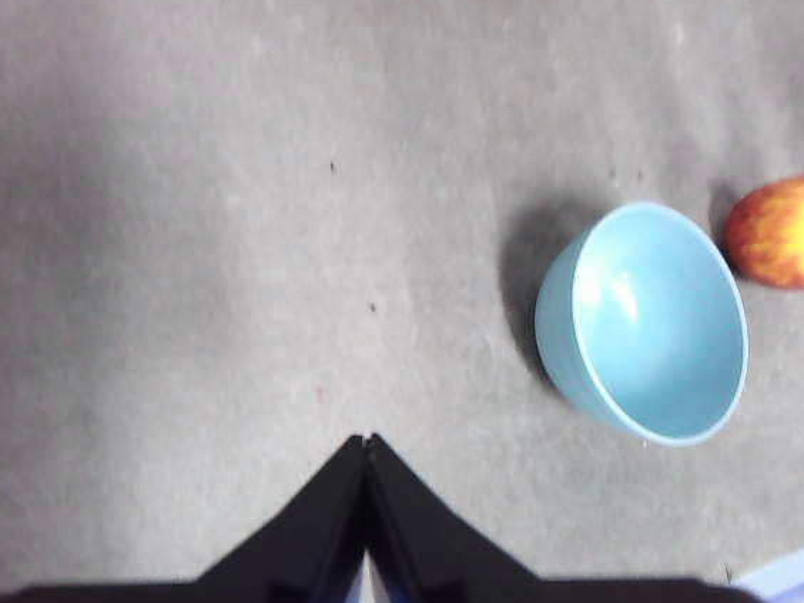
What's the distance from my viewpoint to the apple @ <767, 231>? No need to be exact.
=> ~41 cm
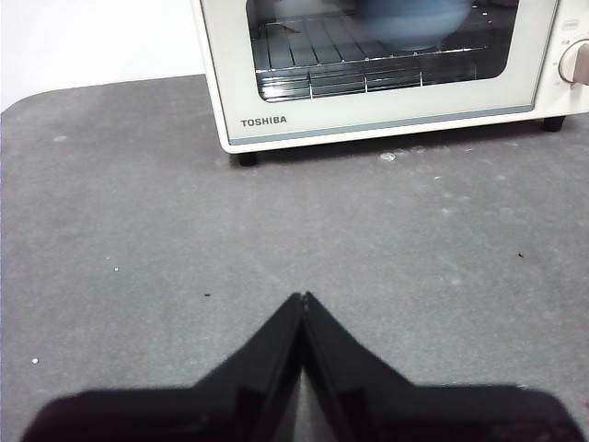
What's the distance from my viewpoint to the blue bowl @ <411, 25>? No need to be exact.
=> ~36 cm
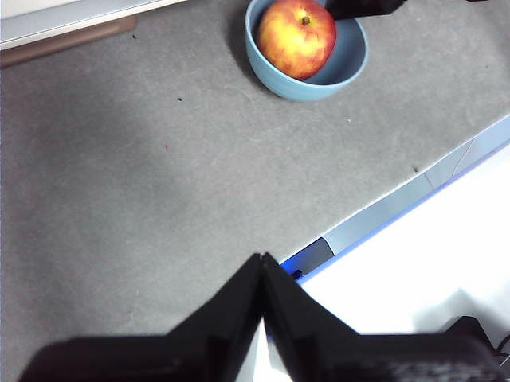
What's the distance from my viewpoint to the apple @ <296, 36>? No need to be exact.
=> ~32 cm
